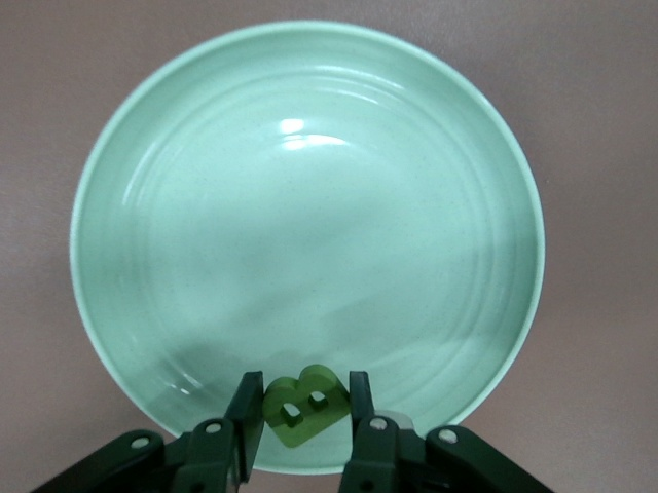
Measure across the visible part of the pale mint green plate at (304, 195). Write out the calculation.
Real span ≈ 19.0 cm
Edge pixels: (72, 228), (542, 226)
Apparent span = sqrt((542 - 72)^2 + (228 - 226)^2) = 470 px
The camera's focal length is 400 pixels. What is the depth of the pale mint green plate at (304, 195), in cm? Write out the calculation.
Distance from the camera = focal length * real span / apparent span = 400 * 19.0 / 470 = 16.2 cm
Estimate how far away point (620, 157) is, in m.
0.18
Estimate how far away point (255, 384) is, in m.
0.15
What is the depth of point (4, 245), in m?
0.18
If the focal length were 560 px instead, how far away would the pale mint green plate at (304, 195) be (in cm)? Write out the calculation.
Distance from the camera = focal length * real span / apparent span = 560 * 19.0 / 470 = 22.6 cm
